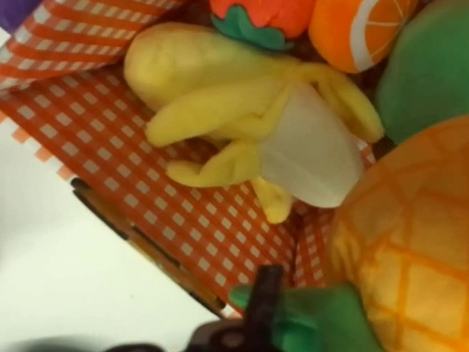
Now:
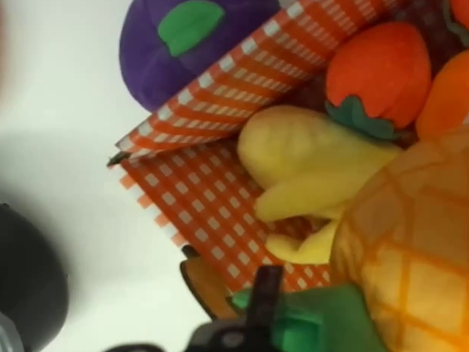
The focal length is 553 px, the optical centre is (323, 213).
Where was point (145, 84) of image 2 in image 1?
[7, 8]
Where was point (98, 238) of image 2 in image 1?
out of view
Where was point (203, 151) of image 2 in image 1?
[87, 79]
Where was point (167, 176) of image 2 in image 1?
[44, 107]
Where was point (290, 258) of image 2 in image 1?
[194, 183]
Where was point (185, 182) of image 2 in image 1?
[68, 113]
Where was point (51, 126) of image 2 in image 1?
out of view
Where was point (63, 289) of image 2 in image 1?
out of view
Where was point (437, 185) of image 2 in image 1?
moved
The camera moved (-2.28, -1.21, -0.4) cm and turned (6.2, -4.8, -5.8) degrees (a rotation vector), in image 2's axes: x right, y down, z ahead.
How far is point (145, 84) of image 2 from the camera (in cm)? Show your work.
In image 1: (7, 8)
Lens distortion: small
With the camera's turn undone = (7, 8) rotated by (-6.2, 4.8, 5.8) degrees = (93, 54)
Parallax in x = 93 − 145 = -52 px
Pixels from centre = 93 − 323 = -230 px
Depth = (focal length × move right − pixels from centre × move ahead) ÷ parallax = (553 × (-2.28) − (-230) × (-0.4)) ÷ (-52) = (-1260.84 − 92) ÷ (-52) = -1352.84 ÷ (-52) = 26.0 cm
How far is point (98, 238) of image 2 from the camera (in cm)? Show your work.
In image 1: out of view, so can't triangulate
Depth by eye ≈ 35.0 cm
